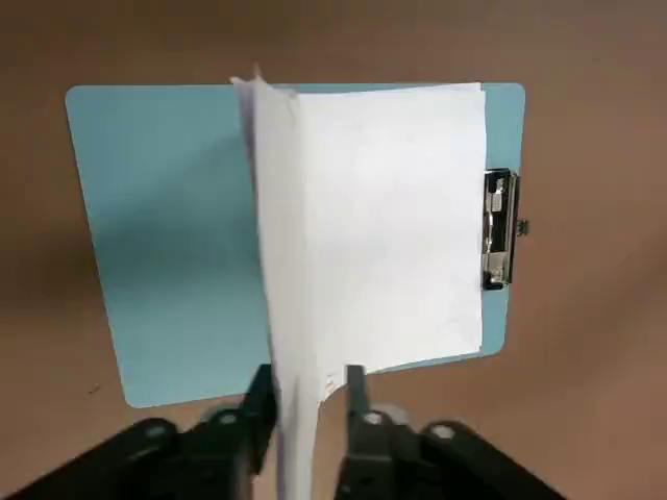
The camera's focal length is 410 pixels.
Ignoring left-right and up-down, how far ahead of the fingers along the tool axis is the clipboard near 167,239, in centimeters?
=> 12.2
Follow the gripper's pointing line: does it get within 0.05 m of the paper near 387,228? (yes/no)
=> No
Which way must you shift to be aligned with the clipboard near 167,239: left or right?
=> left
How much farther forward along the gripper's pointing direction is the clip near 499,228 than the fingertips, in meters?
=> 0.175
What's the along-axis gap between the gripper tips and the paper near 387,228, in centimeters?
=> 15.6
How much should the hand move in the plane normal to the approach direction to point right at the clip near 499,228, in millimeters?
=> 136 right, 51 up
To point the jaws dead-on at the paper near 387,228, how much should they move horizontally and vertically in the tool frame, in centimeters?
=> 4.4 right, 5.2 up
